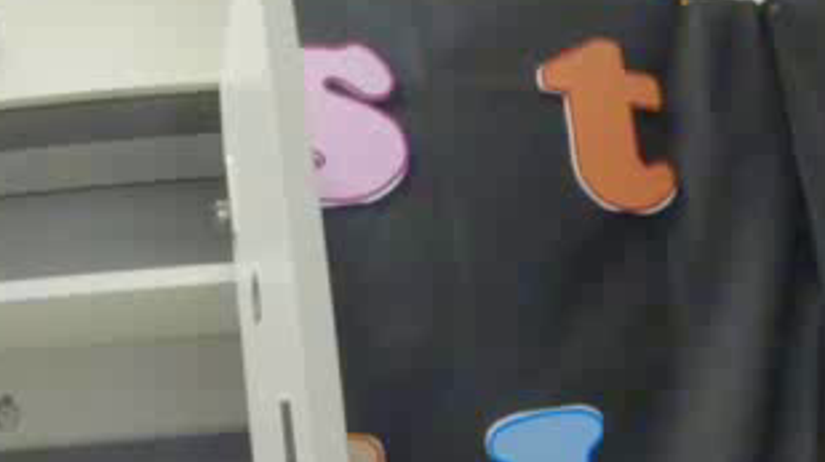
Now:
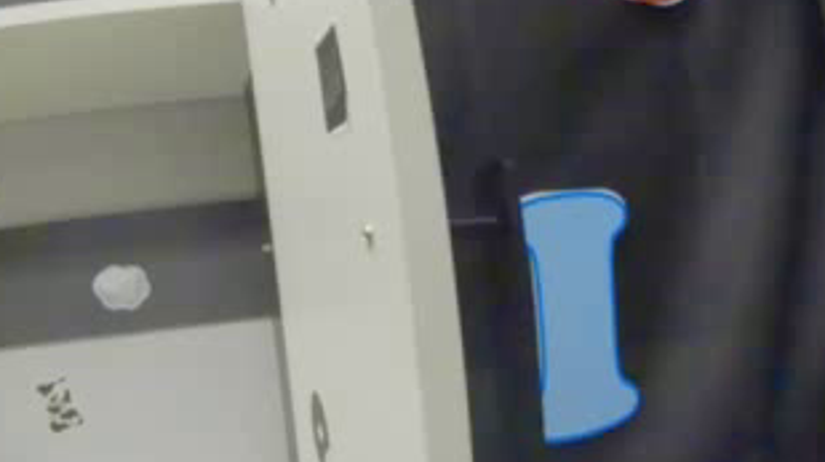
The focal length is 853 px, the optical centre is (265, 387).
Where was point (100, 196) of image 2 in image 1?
[115, 423]
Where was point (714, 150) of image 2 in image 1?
[693, 351]
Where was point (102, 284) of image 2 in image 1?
out of view
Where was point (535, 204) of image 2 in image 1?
[515, 424]
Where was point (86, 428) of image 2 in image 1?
out of view
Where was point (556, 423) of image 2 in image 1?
out of view
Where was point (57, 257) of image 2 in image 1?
out of view
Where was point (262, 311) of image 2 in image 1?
out of view
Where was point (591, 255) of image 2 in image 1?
out of view
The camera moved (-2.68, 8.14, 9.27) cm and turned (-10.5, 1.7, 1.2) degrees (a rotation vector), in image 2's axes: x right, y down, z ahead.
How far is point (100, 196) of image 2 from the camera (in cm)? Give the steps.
Match in image 1: (115, 423)
Lens distortion: too large to triangulate
Depth by eye: about 75.6 cm
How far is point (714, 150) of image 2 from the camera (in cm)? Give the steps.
Match in image 1: (693, 351)
Lens distortion: too large to triangulate
Depth by eye: about 92.6 cm
